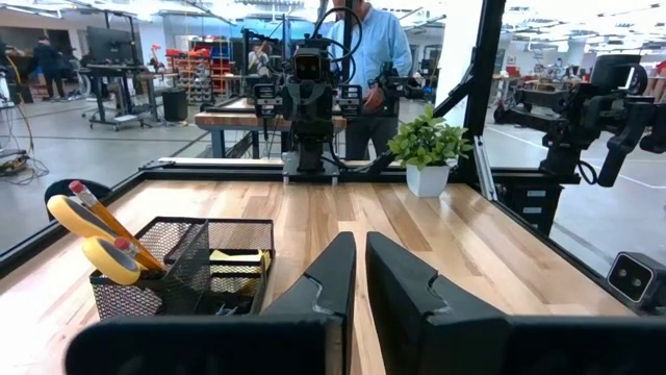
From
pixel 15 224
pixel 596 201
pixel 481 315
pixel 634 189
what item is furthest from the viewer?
pixel 634 189

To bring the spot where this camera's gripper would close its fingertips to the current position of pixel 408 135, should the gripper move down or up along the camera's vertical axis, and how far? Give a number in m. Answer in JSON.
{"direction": "up", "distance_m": 0.124}

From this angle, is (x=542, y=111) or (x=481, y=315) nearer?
(x=481, y=315)

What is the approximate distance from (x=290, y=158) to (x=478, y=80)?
452 millimetres

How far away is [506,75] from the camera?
4.387 meters

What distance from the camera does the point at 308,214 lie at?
0.600m

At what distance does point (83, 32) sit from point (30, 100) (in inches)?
45.92

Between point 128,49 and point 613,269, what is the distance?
577.2 centimetres

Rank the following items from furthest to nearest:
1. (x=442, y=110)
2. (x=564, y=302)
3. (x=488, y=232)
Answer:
(x=442, y=110) > (x=488, y=232) > (x=564, y=302)

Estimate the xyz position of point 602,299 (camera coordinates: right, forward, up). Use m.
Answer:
(0.315, 0.393, -0.129)

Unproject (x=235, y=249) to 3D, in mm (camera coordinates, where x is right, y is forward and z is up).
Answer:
(-140, 472, -83)

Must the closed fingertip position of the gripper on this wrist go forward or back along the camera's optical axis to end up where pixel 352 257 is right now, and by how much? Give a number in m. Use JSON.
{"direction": "back", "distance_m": 0.024}

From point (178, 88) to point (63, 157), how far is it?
193.9 centimetres

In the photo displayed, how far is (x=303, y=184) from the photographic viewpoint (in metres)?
0.747

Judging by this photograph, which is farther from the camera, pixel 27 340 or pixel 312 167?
pixel 312 167

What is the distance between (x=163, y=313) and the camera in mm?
285

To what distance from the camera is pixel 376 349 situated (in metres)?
0.316

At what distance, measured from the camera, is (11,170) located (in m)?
3.142

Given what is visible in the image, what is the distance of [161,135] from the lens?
14.845ft

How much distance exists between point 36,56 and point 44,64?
105 mm

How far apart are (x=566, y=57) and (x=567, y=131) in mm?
4408

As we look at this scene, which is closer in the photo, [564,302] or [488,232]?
[564,302]

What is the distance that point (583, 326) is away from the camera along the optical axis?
0.036 m

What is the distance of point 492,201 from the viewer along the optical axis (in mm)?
682

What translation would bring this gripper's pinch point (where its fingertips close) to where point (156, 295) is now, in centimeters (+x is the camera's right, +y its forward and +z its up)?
(-15.8, 16.7, -6.8)

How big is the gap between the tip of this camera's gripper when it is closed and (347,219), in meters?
0.478

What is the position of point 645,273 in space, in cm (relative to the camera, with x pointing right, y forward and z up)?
(33.7, 36.1, -9.0)
